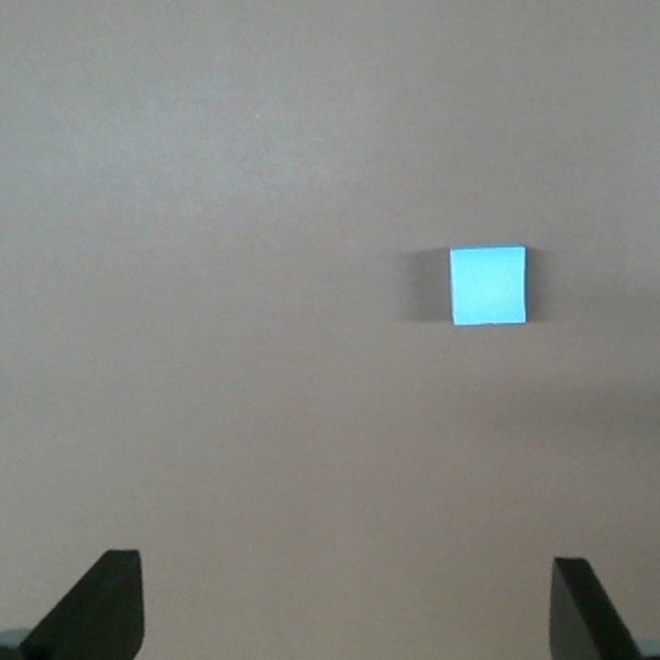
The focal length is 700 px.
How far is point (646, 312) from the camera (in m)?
0.62
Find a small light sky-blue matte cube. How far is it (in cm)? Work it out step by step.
Position in the image: (486, 277)
Endpoints: (487, 248), (489, 324)
Size in the image = √((489 - 487)² + (324 - 248)²) = 76 px
Physical size ≈ 6.1 cm
Distance = focal length · physical size / size in the image = 700 · 6.1 / 76 = 56.2 cm
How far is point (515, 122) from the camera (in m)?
0.60
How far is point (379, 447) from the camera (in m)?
0.65
